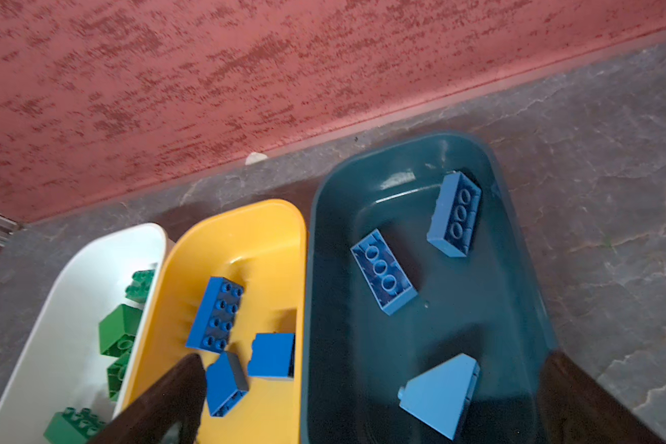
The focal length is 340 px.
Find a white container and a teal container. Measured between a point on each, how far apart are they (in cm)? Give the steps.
White container: at (57, 380), depth ≈ 36.6 cm
Teal container: at (476, 310), depth ≈ 27.6 cm
Offset across the image ≈ 43.4 cm
Depth offset = 36.6 − 27.6 = 9.0 cm
Total distance = √(offset across the image² + depth offset²) = √(43.4² + 9.0²) = 44.3 cm
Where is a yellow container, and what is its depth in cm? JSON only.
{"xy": [246, 244], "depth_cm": 38.2}
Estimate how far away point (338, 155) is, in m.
0.431
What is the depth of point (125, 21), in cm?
34.9
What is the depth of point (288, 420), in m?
0.286
